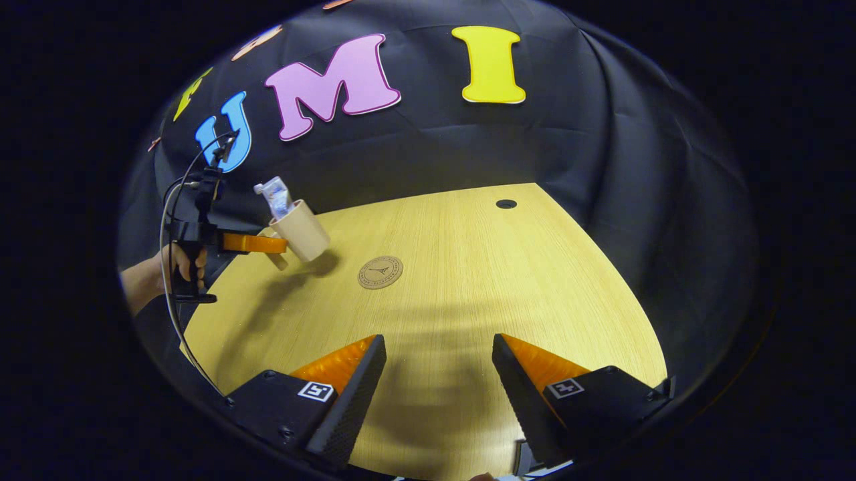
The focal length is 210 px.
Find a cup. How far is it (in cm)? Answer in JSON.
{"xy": [300, 230], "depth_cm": 30.8}
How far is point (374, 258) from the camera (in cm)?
44.8
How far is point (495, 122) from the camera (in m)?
0.452
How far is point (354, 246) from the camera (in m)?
0.504
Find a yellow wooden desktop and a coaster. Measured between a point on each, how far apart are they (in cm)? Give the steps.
Yellow wooden desktop: at (469, 281), depth: about 34.2 cm
Coaster: at (379, 272), depth: about 40.3 cm
Offset in the image plane: about 16.1 cm
Depth offset = 40.3 - 34.2 = 6.1 cm
Straight-line distance = sqrt(offset in the image plane^2 + depth offset^2) = sqrt(16.1^2 + 6.1^2) = 17.2 cm
